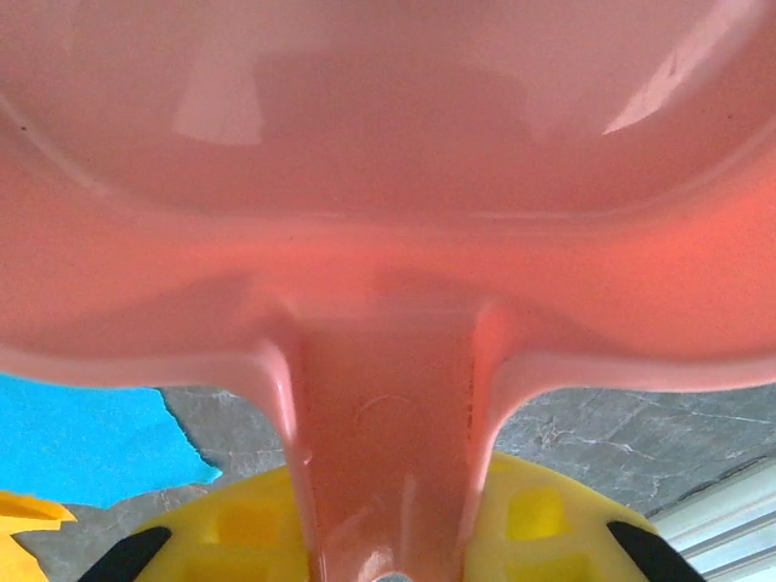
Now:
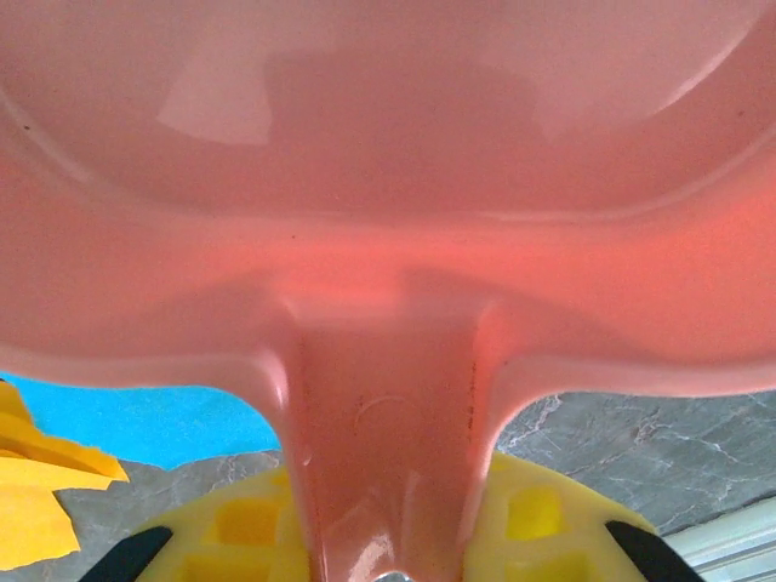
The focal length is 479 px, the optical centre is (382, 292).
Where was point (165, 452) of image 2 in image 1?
[96, 493]
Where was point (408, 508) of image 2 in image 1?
moved
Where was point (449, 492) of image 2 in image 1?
moved
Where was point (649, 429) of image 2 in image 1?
[551, 437]
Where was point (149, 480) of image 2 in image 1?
[95, 518]
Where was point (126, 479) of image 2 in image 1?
[74, 519]
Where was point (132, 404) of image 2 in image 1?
[51, 453]
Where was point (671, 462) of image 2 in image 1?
[587, 465]
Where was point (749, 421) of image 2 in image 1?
[648, 420]
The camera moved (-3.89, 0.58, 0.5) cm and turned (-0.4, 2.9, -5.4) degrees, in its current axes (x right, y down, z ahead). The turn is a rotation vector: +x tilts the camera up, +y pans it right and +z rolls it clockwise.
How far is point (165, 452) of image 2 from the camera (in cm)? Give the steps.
Match in image 1: (96, 493)
Lens distortion: small
With the camera's turn undone = (96, 493) rotated by (0.4, -2.9, 5.4) degrees = (45, 466)
Shift in x = 45 − 165 = -120 px
Pixels from centre = 45 − 382 = -337 px
Depth = (focal length × move right − pixels from centre × move ahead) / shift = (479 × (-3.89) − (-337) × 0.5) / (-120) = (-1863.31 − (-168.5)) / (-120) = -1694.81 / (-120) = 14.1 cm
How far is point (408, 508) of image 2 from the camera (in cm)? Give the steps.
Match in image 1: it moved, so can't triangulate
Estimated depth ≈ 6.4 cm
